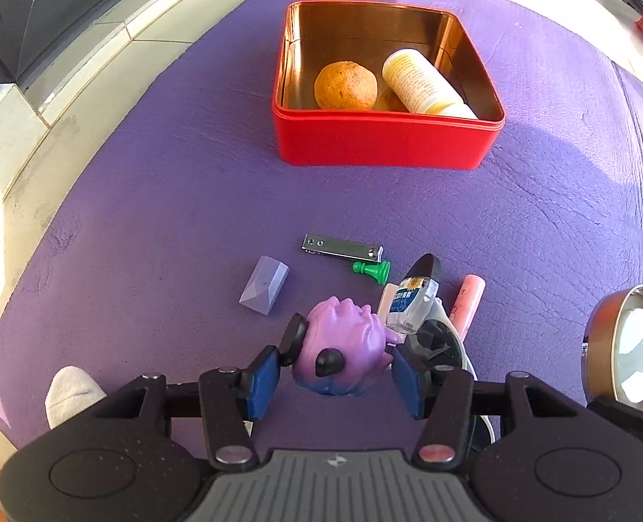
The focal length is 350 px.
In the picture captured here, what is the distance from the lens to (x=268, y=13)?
38.3 cm

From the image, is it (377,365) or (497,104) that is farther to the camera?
(497,104)

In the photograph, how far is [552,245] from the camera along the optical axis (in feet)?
0.854

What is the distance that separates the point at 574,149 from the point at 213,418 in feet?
1.384

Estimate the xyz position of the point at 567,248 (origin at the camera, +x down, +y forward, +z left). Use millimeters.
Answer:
(-14, 260, -225)

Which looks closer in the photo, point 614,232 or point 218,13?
point 614,232

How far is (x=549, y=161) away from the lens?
0.962 feet

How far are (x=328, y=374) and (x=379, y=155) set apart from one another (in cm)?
19.6

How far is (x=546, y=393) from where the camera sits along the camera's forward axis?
7.4 cm

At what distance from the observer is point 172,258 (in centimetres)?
25.7

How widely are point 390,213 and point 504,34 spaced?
1.265 ft

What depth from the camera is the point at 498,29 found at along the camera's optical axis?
15.10 inches

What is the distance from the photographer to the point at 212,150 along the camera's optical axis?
294 mm

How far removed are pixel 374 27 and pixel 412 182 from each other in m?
0.202

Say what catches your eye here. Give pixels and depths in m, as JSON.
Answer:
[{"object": "red tin", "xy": [388, 140], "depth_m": 0.253}, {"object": "purple spiky toy", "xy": [344, 350], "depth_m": 0.137}, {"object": "purple mat", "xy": [155, 202], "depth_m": 0.276}]

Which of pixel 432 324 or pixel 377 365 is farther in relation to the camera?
pixel 432 324

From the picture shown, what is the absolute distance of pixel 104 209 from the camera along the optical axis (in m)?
0.276

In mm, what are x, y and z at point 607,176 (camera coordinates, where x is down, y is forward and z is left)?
(-102, 291, -329)
